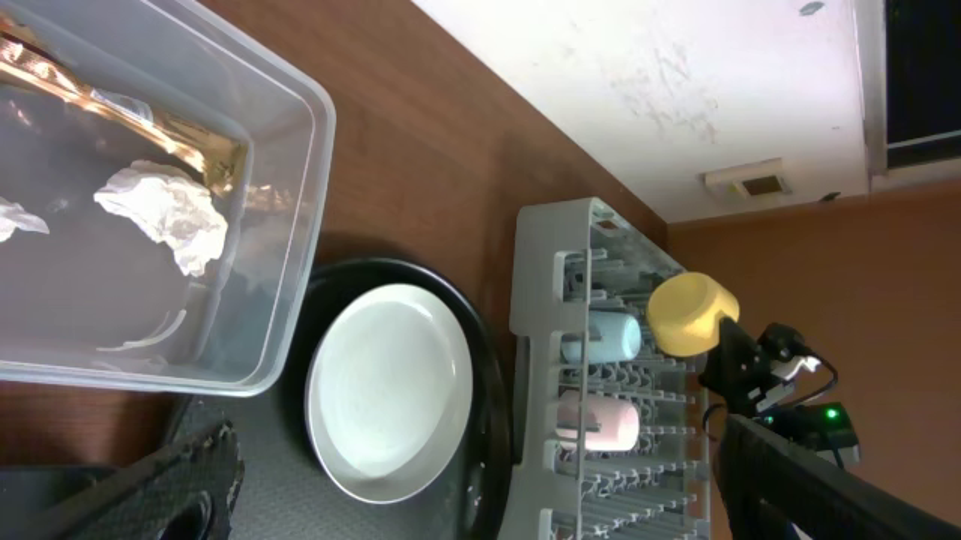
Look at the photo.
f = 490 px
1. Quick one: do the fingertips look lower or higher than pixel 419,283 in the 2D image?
lower
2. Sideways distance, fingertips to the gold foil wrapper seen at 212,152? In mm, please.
left 174
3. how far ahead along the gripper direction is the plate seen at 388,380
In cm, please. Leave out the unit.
28.4
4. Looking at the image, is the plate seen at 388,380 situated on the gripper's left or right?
left
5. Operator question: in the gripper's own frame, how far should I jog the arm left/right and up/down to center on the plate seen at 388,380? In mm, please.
left 85 and down 213
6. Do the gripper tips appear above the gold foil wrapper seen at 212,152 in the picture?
no
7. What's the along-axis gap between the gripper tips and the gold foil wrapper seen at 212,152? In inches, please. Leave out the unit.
9.6
